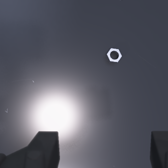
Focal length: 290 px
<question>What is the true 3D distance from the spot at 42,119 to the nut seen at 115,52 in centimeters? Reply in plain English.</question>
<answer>The distance separating the spot at 42,119 and the nut seen at 115,52 is roughly 9.4 cm.</answer>
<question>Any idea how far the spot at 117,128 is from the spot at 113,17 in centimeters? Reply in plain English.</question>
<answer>The distance of the spot at 117,128 from the spot at 113,17 is about 11.1 cm.</answer>
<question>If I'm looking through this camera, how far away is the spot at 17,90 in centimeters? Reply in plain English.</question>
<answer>In camera coordinates, the spot at 17,90 has a depth of 26.1 cm.</answer>
